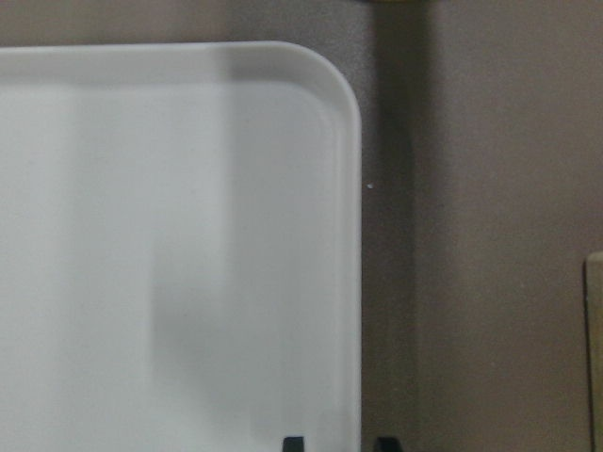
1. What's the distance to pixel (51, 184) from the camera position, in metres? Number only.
0.183
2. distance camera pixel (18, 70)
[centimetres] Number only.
19.3
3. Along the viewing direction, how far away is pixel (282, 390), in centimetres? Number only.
16.2
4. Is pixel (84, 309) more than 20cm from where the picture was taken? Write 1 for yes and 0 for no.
0
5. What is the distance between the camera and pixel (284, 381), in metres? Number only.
0.163
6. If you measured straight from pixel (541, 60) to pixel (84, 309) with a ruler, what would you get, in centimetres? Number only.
20.8
